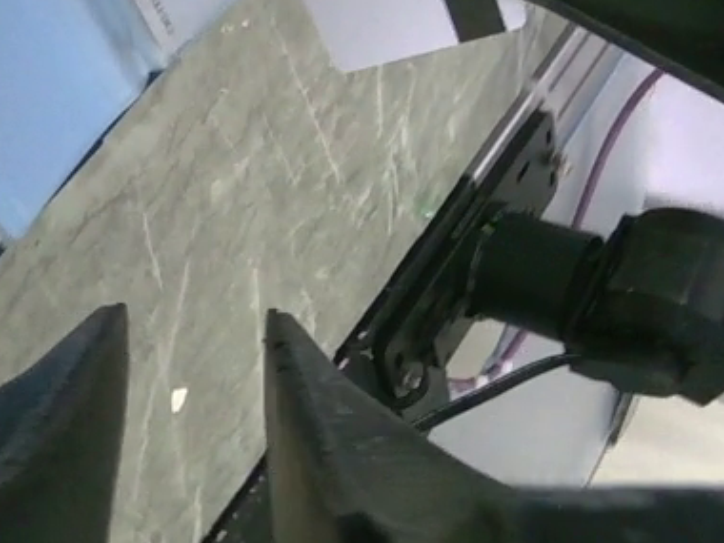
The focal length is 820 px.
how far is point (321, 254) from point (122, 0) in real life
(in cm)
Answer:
16.8 centimetres
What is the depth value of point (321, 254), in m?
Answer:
0.364 metres
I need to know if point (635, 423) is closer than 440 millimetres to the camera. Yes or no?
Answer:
No
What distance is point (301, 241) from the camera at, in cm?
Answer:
35.0 centimetres
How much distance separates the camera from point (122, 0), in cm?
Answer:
21.8 centimetres
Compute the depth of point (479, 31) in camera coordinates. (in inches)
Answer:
8.6 inches
